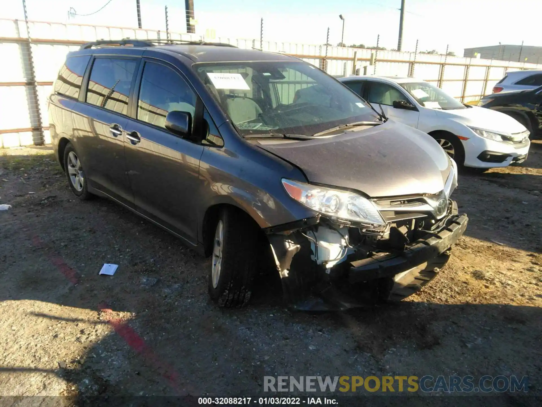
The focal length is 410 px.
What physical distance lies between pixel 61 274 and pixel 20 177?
382 cm

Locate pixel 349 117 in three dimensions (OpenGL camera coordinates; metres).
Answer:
(0.70, 0.76, -3.66)

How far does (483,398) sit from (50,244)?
4037 millimetres

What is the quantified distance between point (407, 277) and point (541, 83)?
12188 mm

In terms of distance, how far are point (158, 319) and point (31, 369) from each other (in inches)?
32.8

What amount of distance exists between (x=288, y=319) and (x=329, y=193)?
41.5 inches

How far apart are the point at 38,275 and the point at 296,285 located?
2441mm

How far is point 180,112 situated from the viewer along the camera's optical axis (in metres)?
3.13

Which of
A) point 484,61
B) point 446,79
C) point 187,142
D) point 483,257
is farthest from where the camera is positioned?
point 484,61

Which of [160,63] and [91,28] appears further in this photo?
[91,28]

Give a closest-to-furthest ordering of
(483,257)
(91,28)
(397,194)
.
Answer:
(397,194) < (483,257) < (91,28)

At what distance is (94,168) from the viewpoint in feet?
15.3

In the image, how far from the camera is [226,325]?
298cm

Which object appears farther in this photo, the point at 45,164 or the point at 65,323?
the point at 45,164

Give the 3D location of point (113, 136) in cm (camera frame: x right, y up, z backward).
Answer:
(-154, 66, -407)

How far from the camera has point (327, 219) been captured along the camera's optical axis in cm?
255

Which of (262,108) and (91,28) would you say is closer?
(262,108)

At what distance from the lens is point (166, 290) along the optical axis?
3.45m

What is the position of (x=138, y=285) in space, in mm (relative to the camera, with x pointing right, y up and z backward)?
(-1133, -696, -3535)

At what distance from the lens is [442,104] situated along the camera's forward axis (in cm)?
758

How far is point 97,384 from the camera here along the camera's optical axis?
2455 mm

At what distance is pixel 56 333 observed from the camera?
291cm

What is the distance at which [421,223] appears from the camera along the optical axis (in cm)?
292
